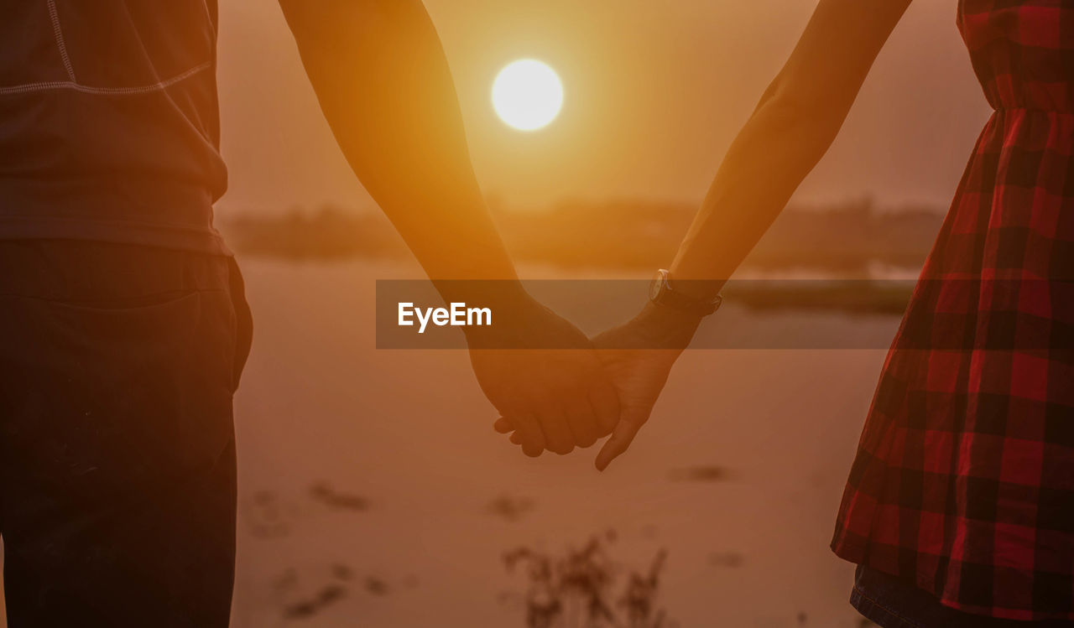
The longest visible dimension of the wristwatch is 59 millimetres.
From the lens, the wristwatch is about 871 millimetres away.
